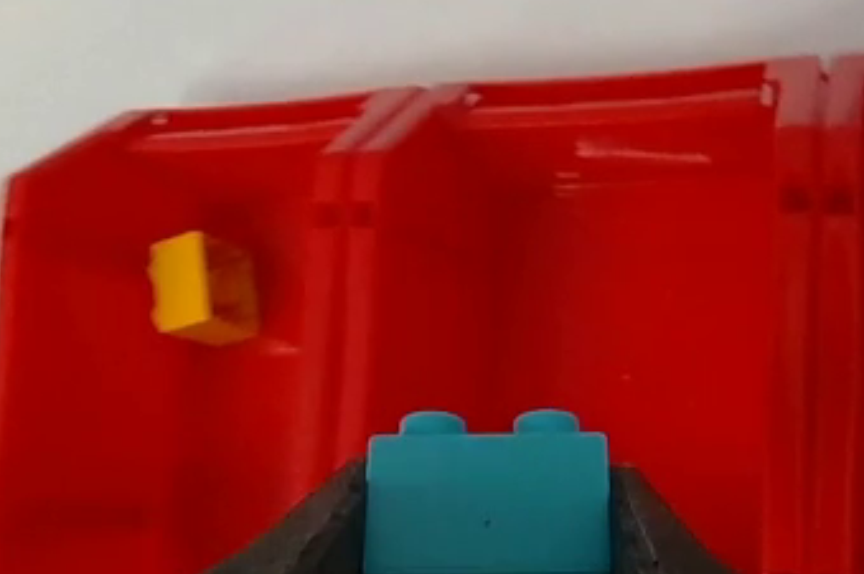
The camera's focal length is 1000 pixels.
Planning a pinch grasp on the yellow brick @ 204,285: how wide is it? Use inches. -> Approximately 1.3 inches.
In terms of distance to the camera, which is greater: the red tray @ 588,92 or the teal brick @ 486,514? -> Farther: the red tray
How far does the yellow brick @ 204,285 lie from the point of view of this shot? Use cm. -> It's roughly 33.0 centimetres from the lens.
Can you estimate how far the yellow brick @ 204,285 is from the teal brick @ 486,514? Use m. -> Looks like 0.235 metres.
